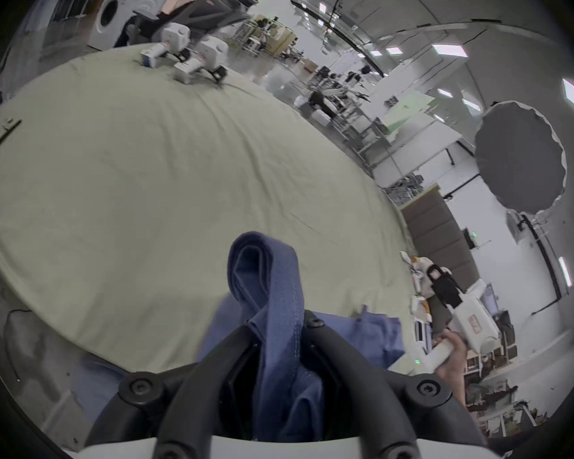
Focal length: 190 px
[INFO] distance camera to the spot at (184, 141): 335mm
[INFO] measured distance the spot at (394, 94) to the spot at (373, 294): 6213mm
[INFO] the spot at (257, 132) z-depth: 531mm
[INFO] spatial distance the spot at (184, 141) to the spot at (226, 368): 413mm
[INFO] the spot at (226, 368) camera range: 56mm
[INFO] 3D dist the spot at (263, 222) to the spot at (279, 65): 6397mm
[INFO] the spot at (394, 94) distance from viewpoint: 4073mm
